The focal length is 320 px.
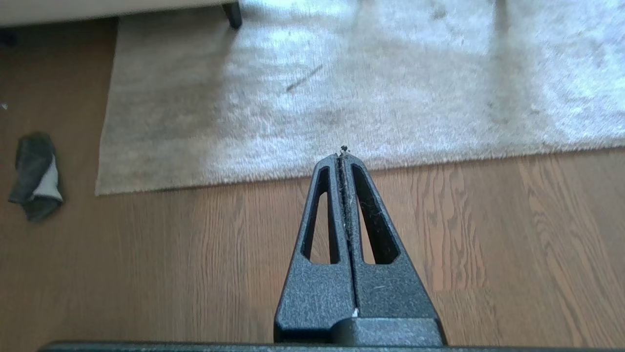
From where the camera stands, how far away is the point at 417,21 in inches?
32.24

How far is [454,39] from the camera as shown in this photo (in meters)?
0.795

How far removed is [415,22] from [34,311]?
110.6cm

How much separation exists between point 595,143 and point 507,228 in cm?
29.7

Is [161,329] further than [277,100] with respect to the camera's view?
No

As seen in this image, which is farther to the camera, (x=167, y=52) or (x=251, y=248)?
(x=167, y=52)

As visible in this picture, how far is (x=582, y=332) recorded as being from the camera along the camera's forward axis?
58.9cm

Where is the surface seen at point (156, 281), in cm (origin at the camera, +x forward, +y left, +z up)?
(66.6, 33.3, -21.4)

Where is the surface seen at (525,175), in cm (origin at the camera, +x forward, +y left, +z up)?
(68.5, -46.5, 1.0)

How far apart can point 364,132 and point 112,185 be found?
23.59 inches

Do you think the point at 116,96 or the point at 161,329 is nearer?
the point at 161,329

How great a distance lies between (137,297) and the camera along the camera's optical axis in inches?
25.91

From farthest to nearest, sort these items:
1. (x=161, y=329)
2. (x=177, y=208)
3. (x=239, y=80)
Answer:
(x=239, y=80) > (x=177, y=208) > (x=161, y=329)

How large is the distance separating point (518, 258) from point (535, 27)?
1.947 feet

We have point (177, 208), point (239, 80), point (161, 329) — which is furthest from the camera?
point (239, 80)

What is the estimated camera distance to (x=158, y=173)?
0.728 metres

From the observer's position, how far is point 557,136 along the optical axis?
706 millimetres

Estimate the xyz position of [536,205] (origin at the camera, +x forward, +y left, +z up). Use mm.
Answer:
(666, -476, -54)

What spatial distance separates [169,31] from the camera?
2.792ft

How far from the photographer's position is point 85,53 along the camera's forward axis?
850 mm

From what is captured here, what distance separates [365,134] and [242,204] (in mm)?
321

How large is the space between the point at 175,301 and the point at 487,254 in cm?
64.7

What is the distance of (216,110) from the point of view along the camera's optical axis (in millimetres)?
770
